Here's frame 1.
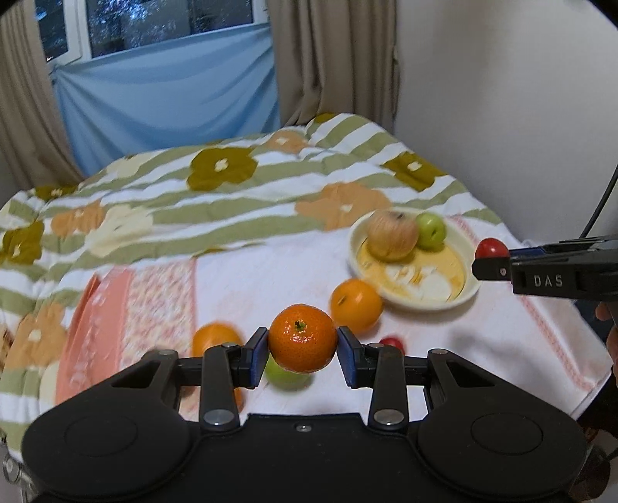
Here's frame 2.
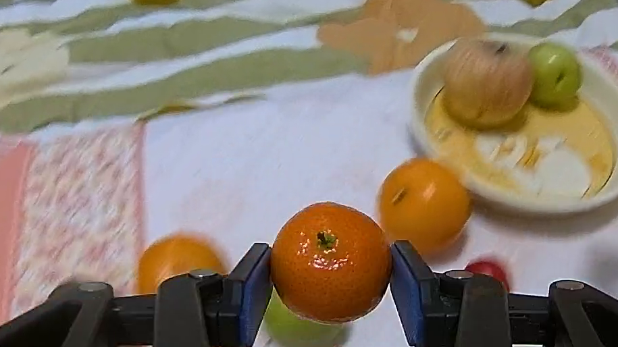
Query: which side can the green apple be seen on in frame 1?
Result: right
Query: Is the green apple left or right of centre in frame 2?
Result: right
